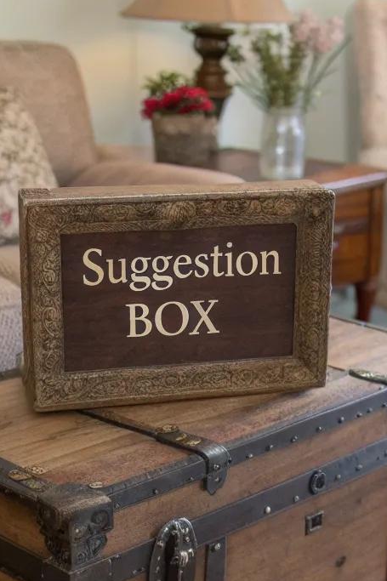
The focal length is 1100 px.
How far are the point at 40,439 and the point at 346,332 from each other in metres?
0.71

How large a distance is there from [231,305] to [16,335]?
25.0 inches

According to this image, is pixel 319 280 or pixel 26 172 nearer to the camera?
pixel 319 280

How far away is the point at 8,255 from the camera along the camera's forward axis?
234cm

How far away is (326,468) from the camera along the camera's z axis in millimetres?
1595

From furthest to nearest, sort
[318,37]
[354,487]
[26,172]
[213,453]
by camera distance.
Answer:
1. [318,37]
2. [26,172]
3. [354,487]
4. [213,453]

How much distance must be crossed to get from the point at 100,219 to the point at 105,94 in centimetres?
173

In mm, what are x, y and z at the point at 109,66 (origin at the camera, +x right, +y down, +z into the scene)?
(-236, -630, 3122)

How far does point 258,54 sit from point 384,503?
5.37ft

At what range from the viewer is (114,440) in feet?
4.73

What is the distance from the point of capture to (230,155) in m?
3.11

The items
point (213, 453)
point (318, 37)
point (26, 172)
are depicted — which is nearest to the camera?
point (213, 453)

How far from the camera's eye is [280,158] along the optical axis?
2.85 metres

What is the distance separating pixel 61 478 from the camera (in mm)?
1322

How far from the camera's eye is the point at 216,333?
1570 mm

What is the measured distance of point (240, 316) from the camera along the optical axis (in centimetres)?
158

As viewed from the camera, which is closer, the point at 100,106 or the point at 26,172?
the point at 26,172

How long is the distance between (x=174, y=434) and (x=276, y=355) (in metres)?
0.23

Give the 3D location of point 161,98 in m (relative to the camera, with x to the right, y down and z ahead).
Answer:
(-0.08, -0.49, 2.83)

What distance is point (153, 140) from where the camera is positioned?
9.83 feet

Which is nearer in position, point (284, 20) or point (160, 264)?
point (160, 264)

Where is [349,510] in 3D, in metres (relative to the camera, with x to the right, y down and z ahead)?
(0.24, 0.34, 1.67)

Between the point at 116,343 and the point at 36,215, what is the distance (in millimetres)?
212
